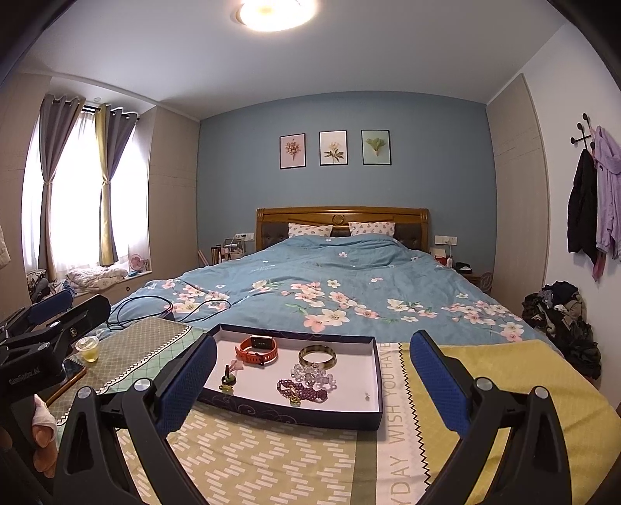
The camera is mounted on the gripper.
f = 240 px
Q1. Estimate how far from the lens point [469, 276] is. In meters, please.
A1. 2.03 m.

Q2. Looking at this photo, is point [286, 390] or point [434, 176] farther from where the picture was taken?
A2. Point [434, 176].

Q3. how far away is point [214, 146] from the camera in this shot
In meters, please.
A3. 2.60 m.

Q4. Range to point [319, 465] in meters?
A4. 0.18 m.

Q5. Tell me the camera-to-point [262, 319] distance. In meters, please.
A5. 0.66 m.

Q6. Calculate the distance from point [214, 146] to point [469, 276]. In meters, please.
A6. 3.35 m.

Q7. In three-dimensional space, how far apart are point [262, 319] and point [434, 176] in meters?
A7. 2.29 m.

